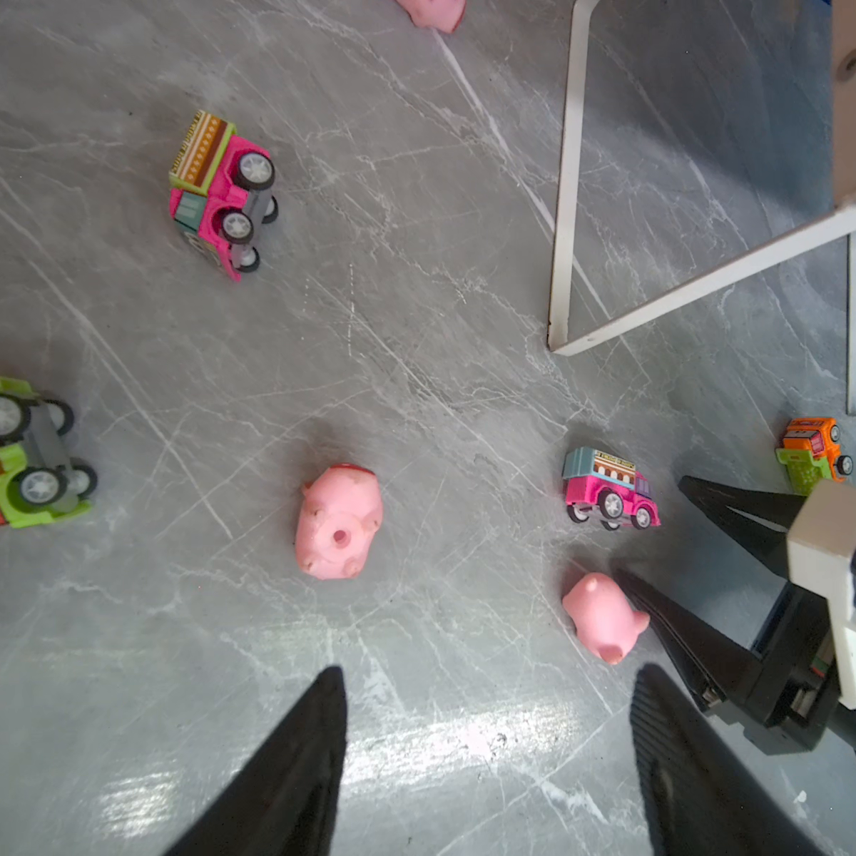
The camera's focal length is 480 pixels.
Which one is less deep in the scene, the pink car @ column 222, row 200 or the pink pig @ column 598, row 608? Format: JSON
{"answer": "pink car"}

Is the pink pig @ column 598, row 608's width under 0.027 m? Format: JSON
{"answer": false}

